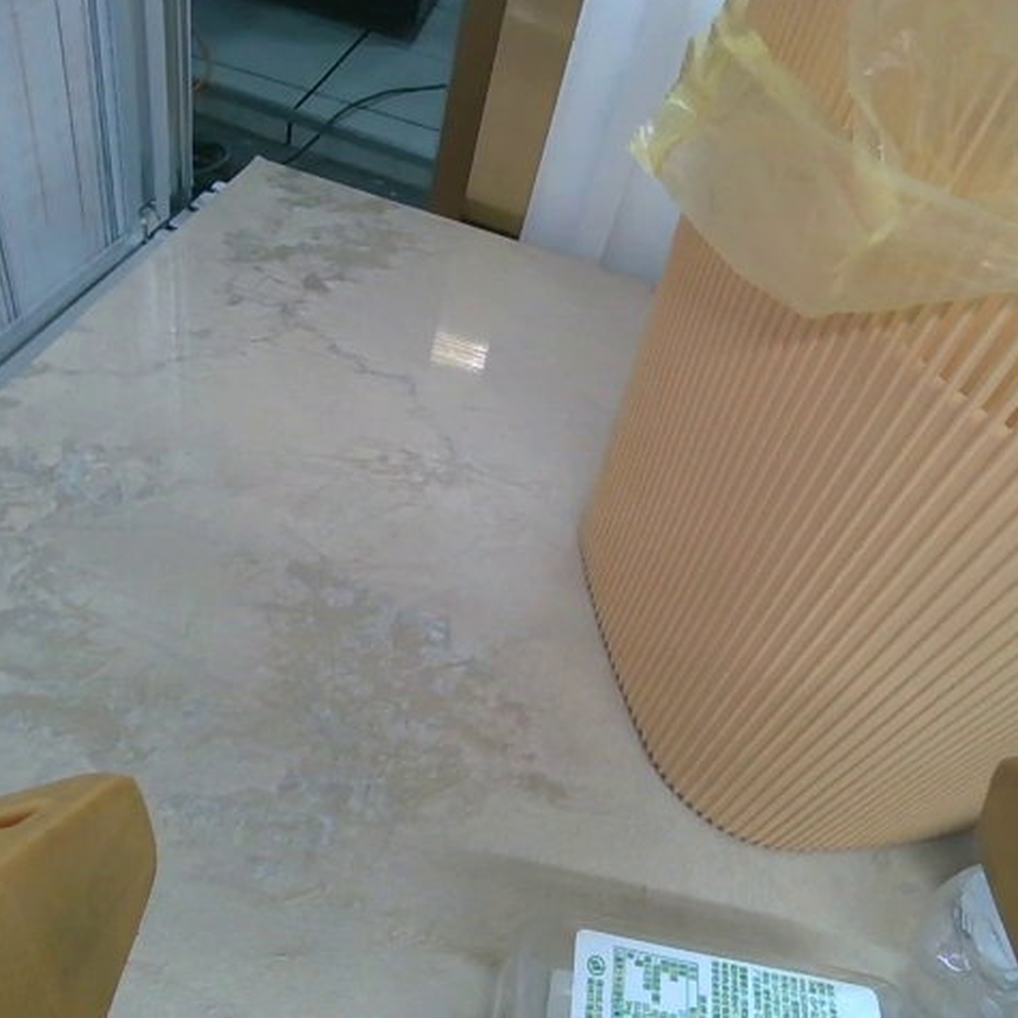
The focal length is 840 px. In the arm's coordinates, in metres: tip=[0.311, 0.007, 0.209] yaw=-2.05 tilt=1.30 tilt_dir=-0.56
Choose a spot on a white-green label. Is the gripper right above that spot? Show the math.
White-green label: at (624, 976)
Going straight down, the gripper lands: below the picture
Gap right in the picture ~ 0.064 m
Gap up in the picture ~ 0.035 m
Picture right, in the arm's axes = (cos(yaw), sin(yaw)) = (cos(-2.05), sin(-2.05)) = (-0.461, -0.887)
Picture up, in the arm's axes = (-sin(yaw), cos(yaw)) = (0.887, -0.461)
Move = gap right * picture right + gap up * picture up = 0.064 * (-0.461, -0.887) + 0.035 * (0.887, -0.461) = (0.002, -0.073) m
Target = tip + move = (0.311, 0.007) + (0.002, -0.073) = (0.313, -0.066) m
Distance to move = sqrt(0.002**2 + (-0.073)**2) = 0.073 m
Lined up (within 0.02 m)? 0.073 >= 0.02, so no
